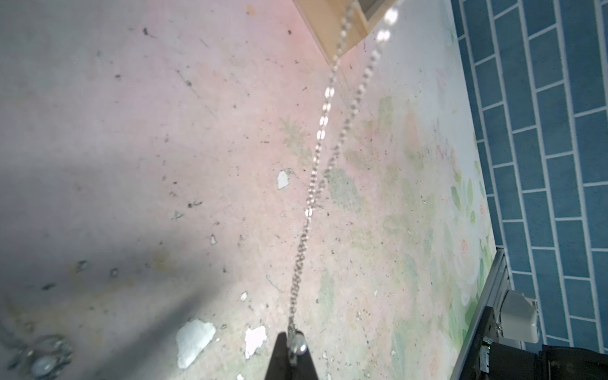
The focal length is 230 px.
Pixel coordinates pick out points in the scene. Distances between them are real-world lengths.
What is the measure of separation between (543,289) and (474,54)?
20.54 inches

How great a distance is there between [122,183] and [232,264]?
64 mm

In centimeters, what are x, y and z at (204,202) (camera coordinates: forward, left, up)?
(11.7, 5.3, -0.7)

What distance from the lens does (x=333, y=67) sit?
20.4 cm

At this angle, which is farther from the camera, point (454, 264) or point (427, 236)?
point (454, 264)

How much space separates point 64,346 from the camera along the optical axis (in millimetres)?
75

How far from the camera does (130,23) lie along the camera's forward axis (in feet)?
0.347

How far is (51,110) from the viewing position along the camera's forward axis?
0.083 m

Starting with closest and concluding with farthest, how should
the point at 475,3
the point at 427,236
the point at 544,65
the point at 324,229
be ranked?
the point at 324,229 → the point at 427,236 → the point at 544,65 → the point at 475,3

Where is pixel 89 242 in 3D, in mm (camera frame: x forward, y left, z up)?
(84, 86, -19)

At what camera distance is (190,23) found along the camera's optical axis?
0.412ft

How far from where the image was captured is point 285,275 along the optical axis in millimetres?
144

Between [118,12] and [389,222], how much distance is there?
245mm

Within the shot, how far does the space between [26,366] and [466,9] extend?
0.748 m

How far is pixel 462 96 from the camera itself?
47.7 centimetres

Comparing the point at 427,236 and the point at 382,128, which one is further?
the point at 427,236

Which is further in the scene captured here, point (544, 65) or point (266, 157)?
point (544, 65)

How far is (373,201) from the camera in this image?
223mm

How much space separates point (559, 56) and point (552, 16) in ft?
0.214

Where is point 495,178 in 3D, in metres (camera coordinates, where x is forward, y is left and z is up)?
(0.557, -0.442, 0.023)

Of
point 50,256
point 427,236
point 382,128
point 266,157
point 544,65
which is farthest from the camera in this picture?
point 544,65

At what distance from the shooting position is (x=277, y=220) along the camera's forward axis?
146mm

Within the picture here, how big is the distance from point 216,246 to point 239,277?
2.2 cm
